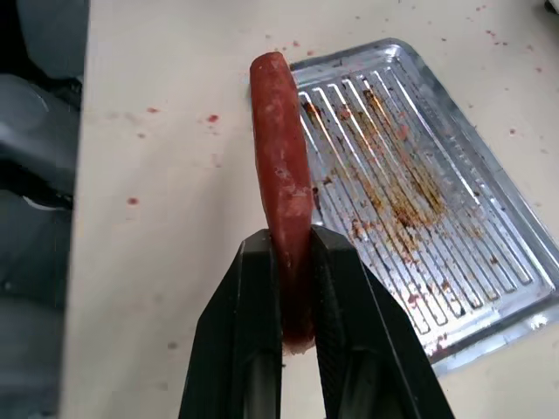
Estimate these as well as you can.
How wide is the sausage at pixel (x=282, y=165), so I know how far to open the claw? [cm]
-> 1.3 centimeters
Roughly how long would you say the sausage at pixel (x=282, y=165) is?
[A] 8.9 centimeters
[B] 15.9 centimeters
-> A
